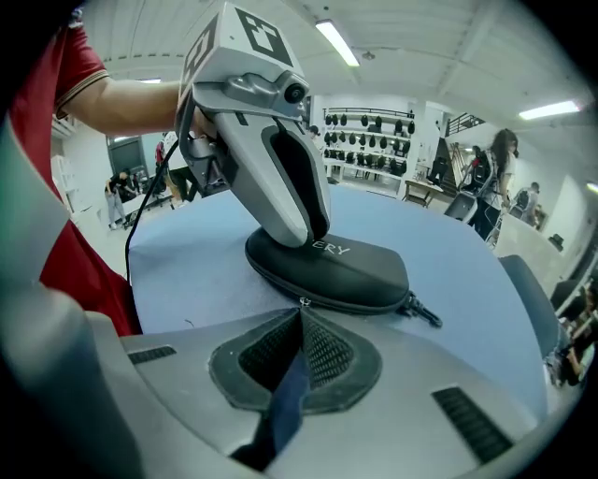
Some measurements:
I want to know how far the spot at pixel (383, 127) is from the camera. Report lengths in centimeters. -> 230.6cm
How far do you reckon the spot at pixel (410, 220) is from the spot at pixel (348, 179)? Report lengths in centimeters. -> 398.3cm
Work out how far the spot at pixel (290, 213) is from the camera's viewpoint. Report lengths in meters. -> 0.081m
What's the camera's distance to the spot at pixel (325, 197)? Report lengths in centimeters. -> 11.7cm
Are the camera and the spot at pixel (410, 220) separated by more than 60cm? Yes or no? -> no
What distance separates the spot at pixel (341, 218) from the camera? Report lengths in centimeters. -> 28.9cm
